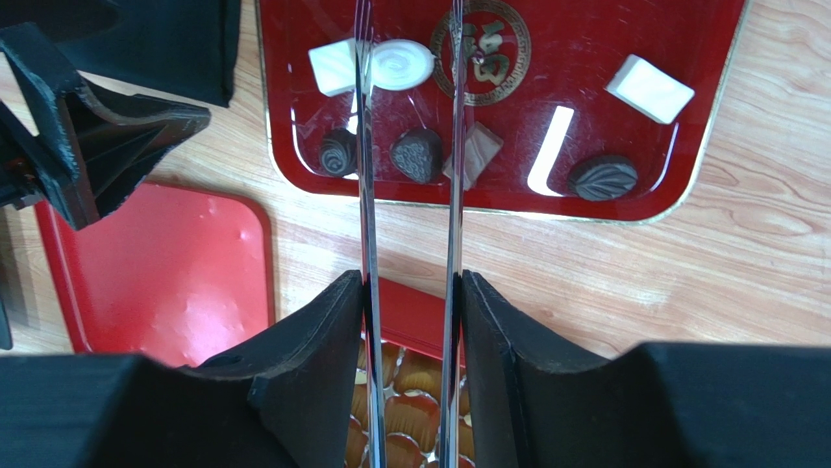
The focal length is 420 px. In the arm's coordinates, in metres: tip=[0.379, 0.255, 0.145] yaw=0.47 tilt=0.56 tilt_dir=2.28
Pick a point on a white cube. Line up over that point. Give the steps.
White cube: at (641, 85)
Going straight down, the gripper lands at: (438, 201)
Error right in the image ≈ 0.103 m
Error up in the image ≈ 0.064 m
Image right, in the arm's axes = (cos(yaw), sin(yaw)) = (cos(0.47), sin(0.47)) = (0.892, 0.453)
Image up, in the arm's axes = (-sin(yaw), cos(yaw)) = (-0.453, 0.892)
Move = error right × image right + error up × image up = 0.103 × (0.892, 0.453) + 0.064 × (-0.453, 0.892) = (0.063, 0.104) m
Target = tip + move = (0.379, 0.255) + (0.063, 0.104) = (0.442, 0.359) m
Distance to move = √(0.063² + 0.104²) = 0.122 m
Already lined up (within 0.02 m)? 0.122 ≥ 0.02, so no
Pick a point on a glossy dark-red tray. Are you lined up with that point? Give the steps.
Glossy dark-red tray: at (569, 39)
Going straight down, the gripper lands at: (438, 201)
Error right in the image ≈ 0.068 m
Error up in the image ≈ 0.088 m
Image right, in the arm's axes = (cos(yaw), sin(yaw)) = (cos(0.47), sin(0.47)) = (0.892, 0.453)
Image up, in the arm's axes = (-sin(yaw), cos(yaw)) = (-0.453, 0.892)
Move = error right × image right + error up × image up = 0.068 × (0.892, 0.453) + 0.088 × (-0.453, 0.892) = (0.021, 0.109) m
Target = tip + move = (0.379, 0.255) + (0.021, 0.109) = (0.400, 0.364) m
Distance to move = √(0.021² + 0.109²) = 0.111 m
Lined up (within 0.02 m)? 0.111 ≥ 0.02, so no
